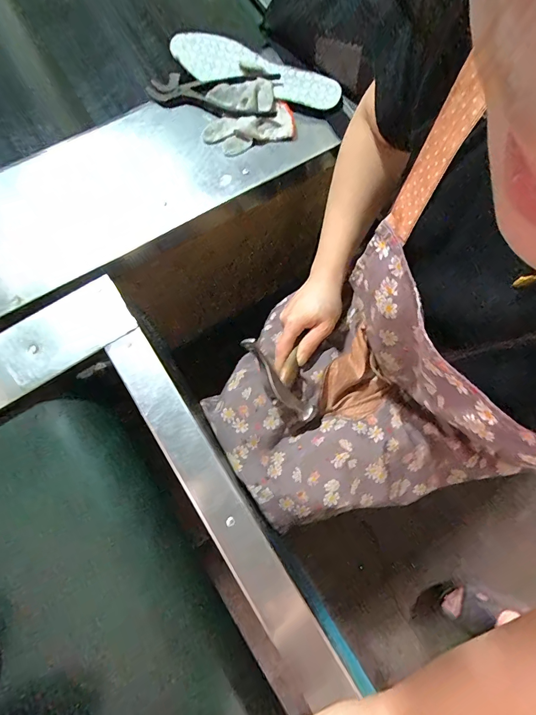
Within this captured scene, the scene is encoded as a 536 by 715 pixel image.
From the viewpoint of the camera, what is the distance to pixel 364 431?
47.4cm

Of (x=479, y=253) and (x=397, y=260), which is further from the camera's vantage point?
(x=397, y=260)

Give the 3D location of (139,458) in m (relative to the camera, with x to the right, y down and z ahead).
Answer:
(-0.162, 0.128, 0.452)

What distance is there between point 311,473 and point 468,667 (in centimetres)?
24.7

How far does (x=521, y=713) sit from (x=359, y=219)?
44.2 cm

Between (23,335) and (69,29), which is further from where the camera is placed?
(69,29)

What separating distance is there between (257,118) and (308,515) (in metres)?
0.556

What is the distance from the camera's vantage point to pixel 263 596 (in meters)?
0.446

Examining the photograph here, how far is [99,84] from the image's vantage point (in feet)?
1.985

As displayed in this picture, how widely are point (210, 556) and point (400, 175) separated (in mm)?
535

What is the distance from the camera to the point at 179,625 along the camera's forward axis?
40.4 cm

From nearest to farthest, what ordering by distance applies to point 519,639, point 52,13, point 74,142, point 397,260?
1. point 519,639
2. point 397,260
3. point 52,13
4. point 74,142

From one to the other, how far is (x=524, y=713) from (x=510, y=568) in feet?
3.348

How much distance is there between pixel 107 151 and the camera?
0.576 m

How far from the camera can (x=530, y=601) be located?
3.034 feet

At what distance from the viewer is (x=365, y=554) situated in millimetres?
1081

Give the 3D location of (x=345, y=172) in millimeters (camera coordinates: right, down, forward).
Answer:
(96, -231, 449)

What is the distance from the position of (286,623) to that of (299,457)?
0.197m

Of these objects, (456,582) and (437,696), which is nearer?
(437,696)

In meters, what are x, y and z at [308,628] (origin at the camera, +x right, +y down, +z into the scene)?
(0.050, 0.330, 0.437)

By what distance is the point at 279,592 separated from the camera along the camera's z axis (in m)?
0.452

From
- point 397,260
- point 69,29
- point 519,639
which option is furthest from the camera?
point 69,29

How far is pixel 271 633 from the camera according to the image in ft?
1.400
